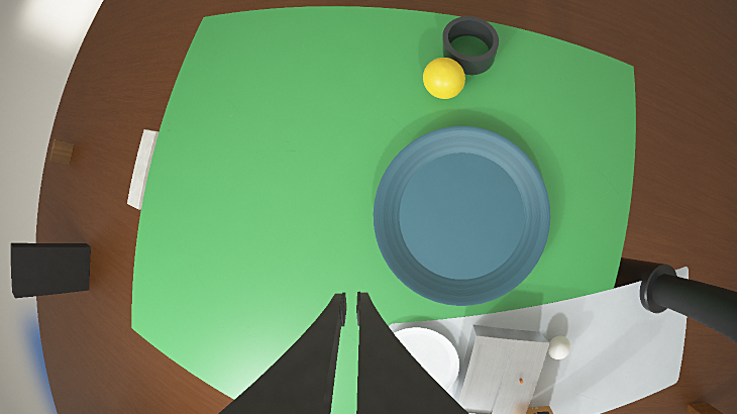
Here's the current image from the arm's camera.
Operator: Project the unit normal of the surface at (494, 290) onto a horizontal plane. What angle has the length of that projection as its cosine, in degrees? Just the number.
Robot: 60
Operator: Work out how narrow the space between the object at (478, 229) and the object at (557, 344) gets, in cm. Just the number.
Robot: 11.8
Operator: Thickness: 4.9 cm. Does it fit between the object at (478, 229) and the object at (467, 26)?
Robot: yes
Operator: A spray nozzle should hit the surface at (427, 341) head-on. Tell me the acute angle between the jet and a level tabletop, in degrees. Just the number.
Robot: 89
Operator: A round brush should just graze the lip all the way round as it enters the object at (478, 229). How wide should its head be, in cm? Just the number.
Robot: 27.1
